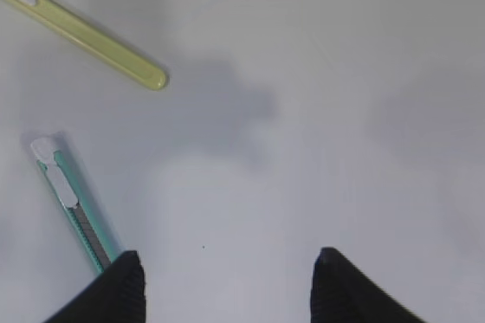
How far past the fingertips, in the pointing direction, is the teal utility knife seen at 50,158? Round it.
Around 15 centimeters to go.
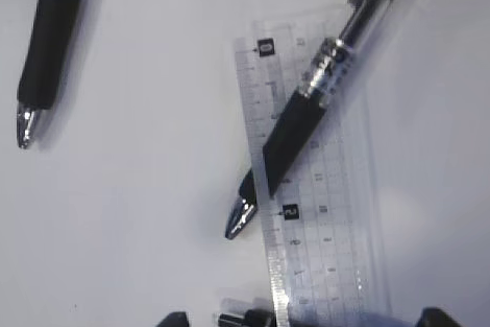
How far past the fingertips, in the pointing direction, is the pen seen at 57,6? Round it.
Around 8 centimeters to go.
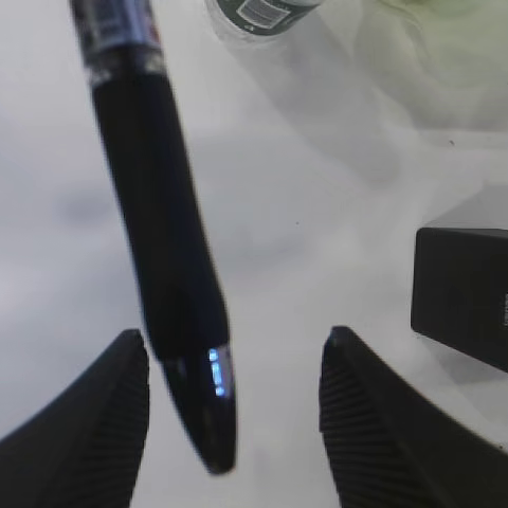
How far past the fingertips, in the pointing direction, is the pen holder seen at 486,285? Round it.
Around 16 centimeters to go.
